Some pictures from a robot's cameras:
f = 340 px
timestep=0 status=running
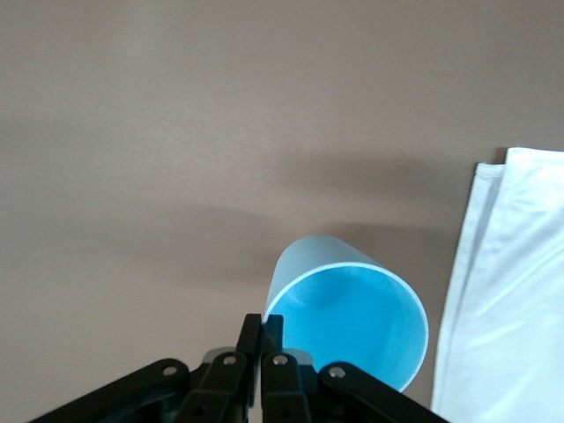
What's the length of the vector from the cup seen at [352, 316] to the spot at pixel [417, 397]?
around 0.16 m
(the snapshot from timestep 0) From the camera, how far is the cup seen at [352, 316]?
around 0.22 m
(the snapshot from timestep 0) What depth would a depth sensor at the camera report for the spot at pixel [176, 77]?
around 0.29 m
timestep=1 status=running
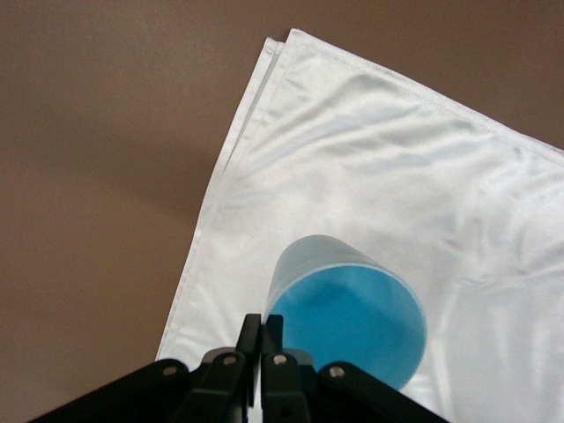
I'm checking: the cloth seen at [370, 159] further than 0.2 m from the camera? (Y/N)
Y
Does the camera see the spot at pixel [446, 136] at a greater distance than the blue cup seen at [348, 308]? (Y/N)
Y
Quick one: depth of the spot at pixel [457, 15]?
around 0.30 m
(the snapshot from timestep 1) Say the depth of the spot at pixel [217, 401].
around 0.09 m
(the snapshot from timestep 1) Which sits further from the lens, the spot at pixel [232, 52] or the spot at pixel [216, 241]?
the spot at pixel [216, 241]
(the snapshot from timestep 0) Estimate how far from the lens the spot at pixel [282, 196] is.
around 0.30 m
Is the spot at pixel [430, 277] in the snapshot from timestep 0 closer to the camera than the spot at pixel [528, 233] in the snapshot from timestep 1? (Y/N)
Y
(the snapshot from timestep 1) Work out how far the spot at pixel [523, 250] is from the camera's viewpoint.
around 0.35 m
